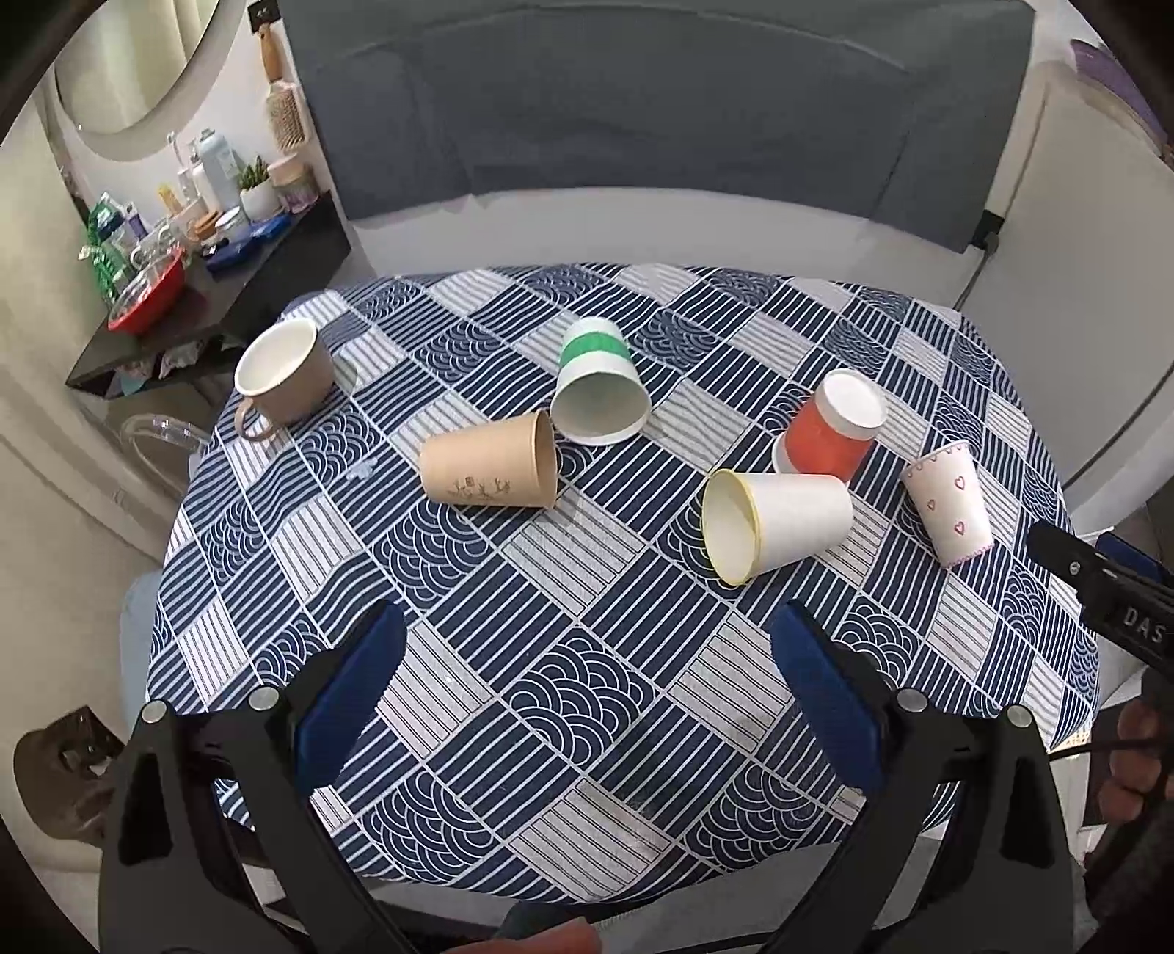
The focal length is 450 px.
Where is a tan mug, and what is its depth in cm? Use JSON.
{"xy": [279, 392], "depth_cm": 32.5}
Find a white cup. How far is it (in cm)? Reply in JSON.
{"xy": [760, 521], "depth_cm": 24.2}
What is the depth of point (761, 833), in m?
0.20
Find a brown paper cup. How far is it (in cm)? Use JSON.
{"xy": [503, 461], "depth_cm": 27.9}
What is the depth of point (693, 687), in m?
0.26
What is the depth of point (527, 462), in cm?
27.5
